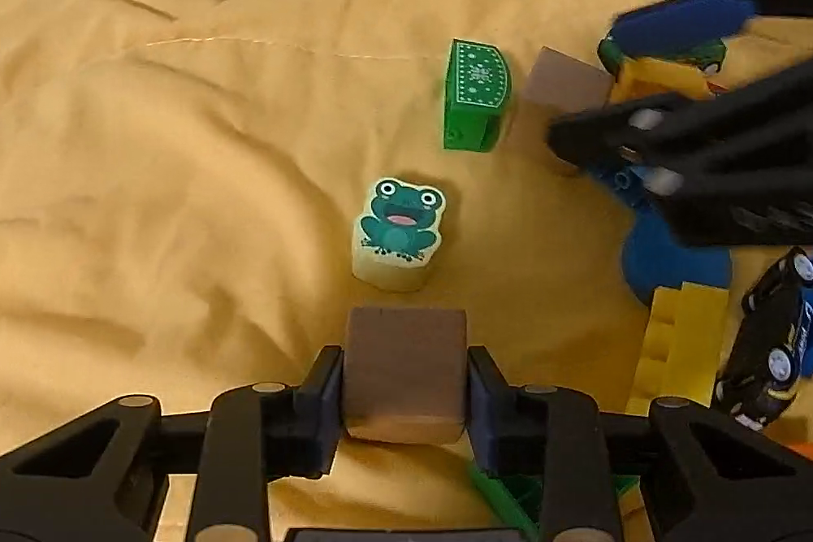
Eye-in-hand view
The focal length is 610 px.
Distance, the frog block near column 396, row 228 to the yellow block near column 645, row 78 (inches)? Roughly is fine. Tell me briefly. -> Roughly 4 inches in a straight line.
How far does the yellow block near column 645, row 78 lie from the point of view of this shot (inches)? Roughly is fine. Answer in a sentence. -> The depth is 8 inches.
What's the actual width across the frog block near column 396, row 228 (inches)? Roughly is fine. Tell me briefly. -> About 1 inch across.
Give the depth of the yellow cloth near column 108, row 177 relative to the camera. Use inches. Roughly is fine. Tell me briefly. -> Roughly 7 inches.
